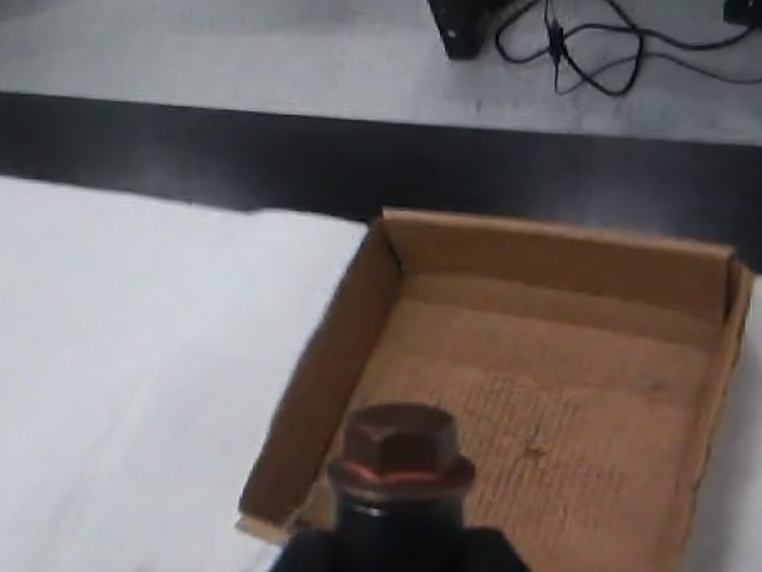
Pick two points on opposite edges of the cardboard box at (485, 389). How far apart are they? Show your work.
Actual span ≈ 16.6 cm
Endpoints: (315, 333), (706, 462)
Span in the image = √((706 − 315)² + (462 − 333)²) = 412 px
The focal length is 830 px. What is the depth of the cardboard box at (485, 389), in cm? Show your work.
Depth = focal length × actual span / span in the image = 830 × 16.6 / 412 = 33.4 cm
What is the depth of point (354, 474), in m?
0.106
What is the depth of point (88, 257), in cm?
48.4
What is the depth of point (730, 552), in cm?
29.7
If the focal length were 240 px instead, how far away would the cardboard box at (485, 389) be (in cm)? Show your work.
Depth = focal length × actual span / span in the image = 240 × 16.6 / 412 = 9.7 cm
